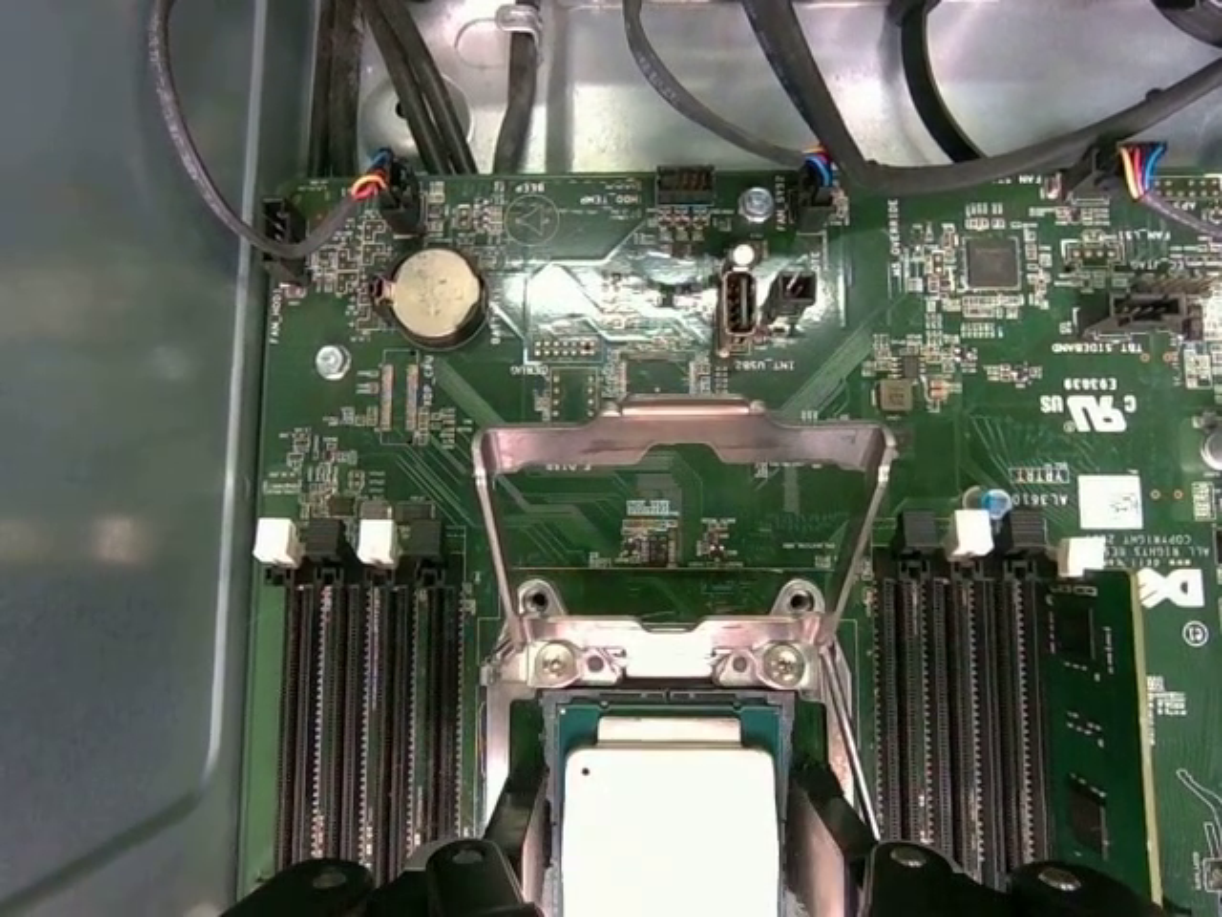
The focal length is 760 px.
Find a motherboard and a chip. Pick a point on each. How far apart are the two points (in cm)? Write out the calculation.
Motherboard: pixel (1024, 325), depth ≈ 16.4 cm
Chip: pixel (990, 256), depth ≈ 16.6 cm
Gap across the image ≈ 1.7 cm
Depth gap = 16.6 − 16.4 = 0.2 cm
Straight-line distance = √(gap across the image² + depth gap²) = √(1.7² + 0.2²) = 1.7 cm
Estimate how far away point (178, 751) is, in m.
0.142
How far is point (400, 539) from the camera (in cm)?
15.9
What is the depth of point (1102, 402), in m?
0.162
